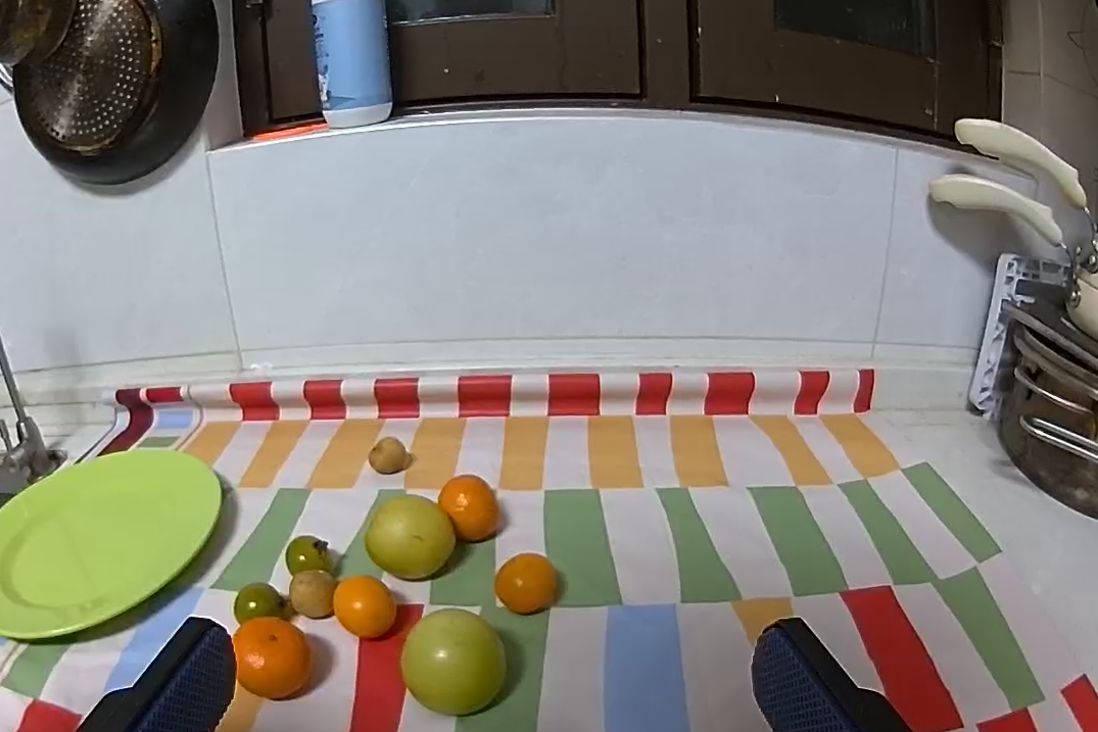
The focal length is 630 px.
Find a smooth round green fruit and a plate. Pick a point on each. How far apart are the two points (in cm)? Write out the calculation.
Smooth round green fruit: pixel (454, 665), depth: about 26.1 cm
Plate: pixel (90, 540), depth: about 38.8 cm
Offset across the image: about 27.9 cm
Depth offset = 38.8 - 26.1 = 12.7 cm
Distance = sqrt(offset across the image^2 + depth offset^2) = sqrt(27.9^2 + 12.7^2) = 30.7 cm
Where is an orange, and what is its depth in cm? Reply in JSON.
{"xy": [272, 655], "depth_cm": 27.2}
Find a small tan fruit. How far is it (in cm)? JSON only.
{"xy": [312, 586], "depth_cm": 32.5}
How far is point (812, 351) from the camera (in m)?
0.513
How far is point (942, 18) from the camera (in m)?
0.398
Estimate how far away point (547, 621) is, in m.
0.326
